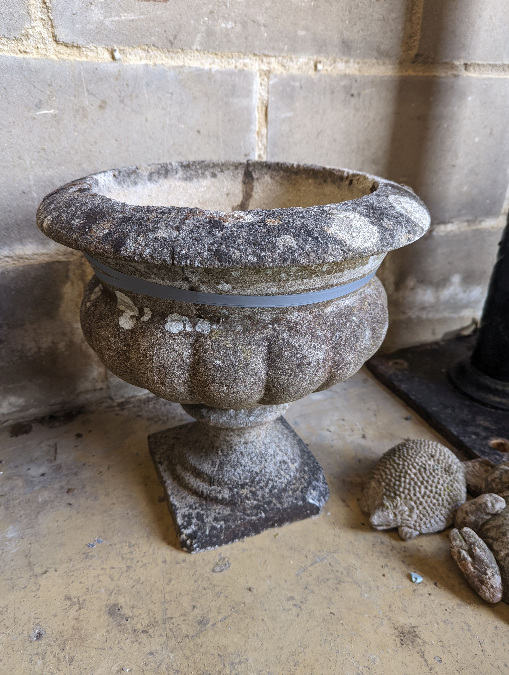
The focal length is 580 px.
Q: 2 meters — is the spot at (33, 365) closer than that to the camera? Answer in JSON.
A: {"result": true}
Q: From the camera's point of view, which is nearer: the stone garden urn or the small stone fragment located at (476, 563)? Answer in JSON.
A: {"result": "stone garden urn"}
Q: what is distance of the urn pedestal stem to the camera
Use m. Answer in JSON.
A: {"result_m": 0.760}
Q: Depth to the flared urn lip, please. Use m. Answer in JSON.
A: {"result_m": 0.505}
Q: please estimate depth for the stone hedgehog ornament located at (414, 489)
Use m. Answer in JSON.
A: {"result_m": 0.728}
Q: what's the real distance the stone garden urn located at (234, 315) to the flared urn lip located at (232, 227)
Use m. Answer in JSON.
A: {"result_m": 0.094}
